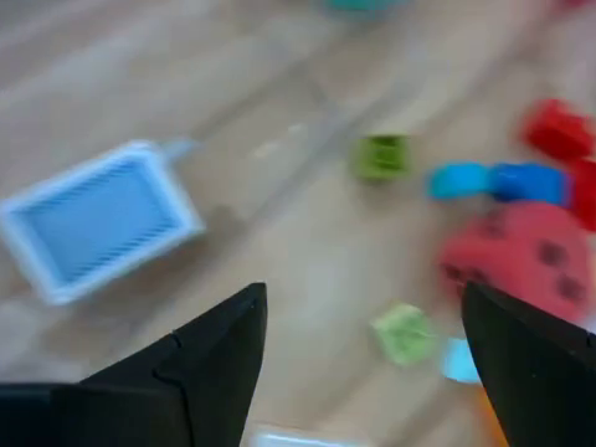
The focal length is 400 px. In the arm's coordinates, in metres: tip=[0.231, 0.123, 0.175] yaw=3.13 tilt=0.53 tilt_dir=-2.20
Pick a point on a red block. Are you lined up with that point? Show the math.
Red block: pixel (558, 134)
Spot straight below the gripper: (262, 273)
Error right in the image ≈ 0.252 m
Error up in the image ≈ 0.116 m
Image right, in the arm's axes = (cos(yaw), sin(yaw)) = (cos(3.13), sin(3.13)) = (-1.000, 0.012)
Image up, in the arm's axes = (-sin(yaw), cos(yaw)) = (-0.012, -1.000)
Move = error right × image right + error up × image up = 0.252 × (-1.000, 0.012) + 0.116 × (-0.012, -1.000) = (-0.253, -0.113) m
Target = tip + move = (0.231, 0.123) + (-0.253, -0.113) = (-0.022, 0.010) m
Length of the move = √((-0.253)² + (-0.113)²) = 0.277 m
Lined up (within 0.02 m)? 0.277 ≥ 0.02, so no
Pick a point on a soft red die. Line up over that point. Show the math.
Soft red die: pixel (519, 250)
Spot straight below the gripper: (262, 273)
Error right in the image ≈ 0.158 m
Error up in the image ≈ 0.015 m
Image right, in the arm's axes = (cos(yaw), sin(yaw)) = (cos(3.13), sin(3.13)) = (-1.000, 0.012)
Image up, in the arm's axes = (-sin(yaw), cos(yaw)) = (-0.012, -1.000)
Move = error right × image right + error up × image up = 0.158 × (-1.000, 0.012) + 0.015 × (-0.012, -1.000) = (-0.158, -0.013) m
Target = tip + move = (0.231, 0.123) + (-0.158, -0.013) = (0.073, 0.110) m
Length of the move = √((-0.158)² + (-0.013)²) = 0.159 m
Lined up before the move (within 0.02 m)? 0.159 ≥ 0.02, so no
